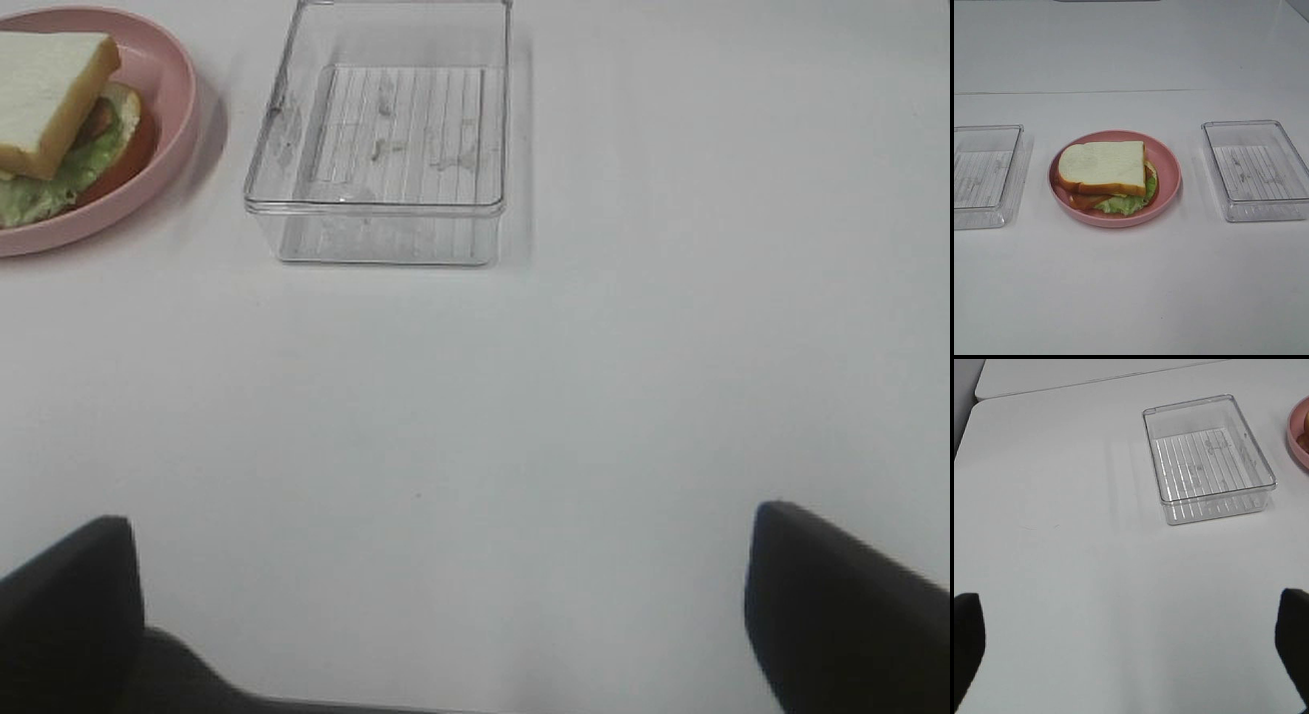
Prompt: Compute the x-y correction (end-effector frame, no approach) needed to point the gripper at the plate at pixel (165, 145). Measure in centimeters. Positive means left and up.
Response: 15.4, 1.7

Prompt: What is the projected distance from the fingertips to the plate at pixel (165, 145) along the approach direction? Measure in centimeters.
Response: 39.8

